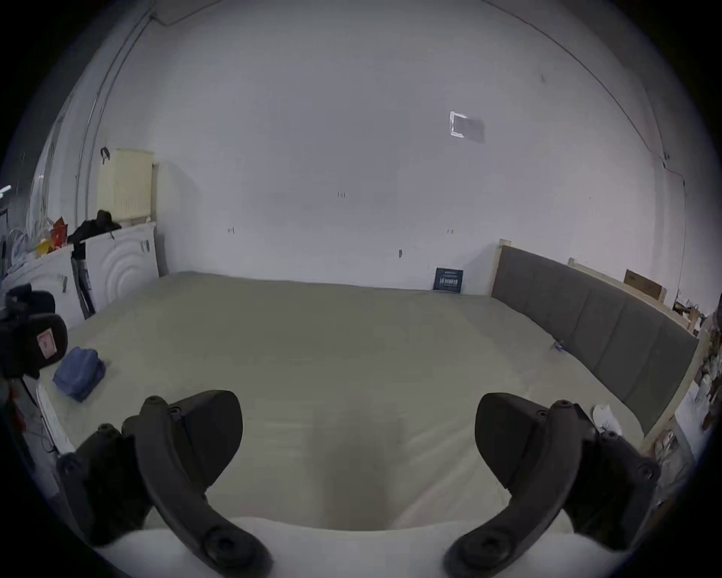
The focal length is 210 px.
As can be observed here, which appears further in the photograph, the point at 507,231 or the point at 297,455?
the point at 507,231

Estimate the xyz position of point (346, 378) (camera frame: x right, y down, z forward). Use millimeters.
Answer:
(-34, 208, 470)

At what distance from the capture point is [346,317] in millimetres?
760

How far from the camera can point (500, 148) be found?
92.7cm

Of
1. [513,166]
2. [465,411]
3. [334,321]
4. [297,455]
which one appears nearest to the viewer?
[297,455]

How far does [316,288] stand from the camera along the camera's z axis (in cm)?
103.8

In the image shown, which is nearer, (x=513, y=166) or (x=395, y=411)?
(x=395, y=411)

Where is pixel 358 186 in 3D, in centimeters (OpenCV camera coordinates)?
(-1.2, -52.9, 102.2)

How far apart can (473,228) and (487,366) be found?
86.8 cm

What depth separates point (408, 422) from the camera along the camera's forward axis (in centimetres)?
36.2

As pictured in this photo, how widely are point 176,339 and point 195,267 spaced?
34.52 inches

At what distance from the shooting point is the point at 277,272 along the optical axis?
1.16 meters

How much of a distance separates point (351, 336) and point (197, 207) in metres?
1.23

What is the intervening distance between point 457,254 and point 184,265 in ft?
5.76

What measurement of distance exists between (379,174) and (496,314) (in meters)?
0.89

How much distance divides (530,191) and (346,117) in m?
1.22

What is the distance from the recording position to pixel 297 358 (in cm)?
51.5

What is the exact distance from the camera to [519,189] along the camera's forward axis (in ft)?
3.31

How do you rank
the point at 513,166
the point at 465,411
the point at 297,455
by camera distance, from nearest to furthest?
the point at 297,455 < the point at 465,411 < the point at 513,166

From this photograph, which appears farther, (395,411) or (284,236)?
(284,236)

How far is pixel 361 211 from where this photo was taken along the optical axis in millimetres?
1064

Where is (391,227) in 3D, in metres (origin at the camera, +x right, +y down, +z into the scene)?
(0.159, -0.331, 1.094)

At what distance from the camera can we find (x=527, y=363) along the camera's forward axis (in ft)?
1.63
